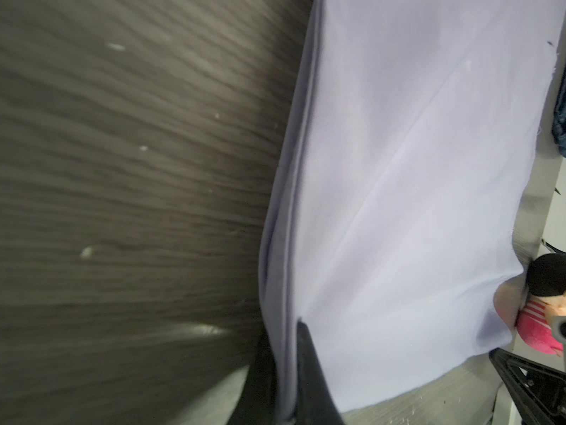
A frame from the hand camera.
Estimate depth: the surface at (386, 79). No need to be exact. 3in
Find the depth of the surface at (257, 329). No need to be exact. 4in
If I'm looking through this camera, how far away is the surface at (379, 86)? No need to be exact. 3in
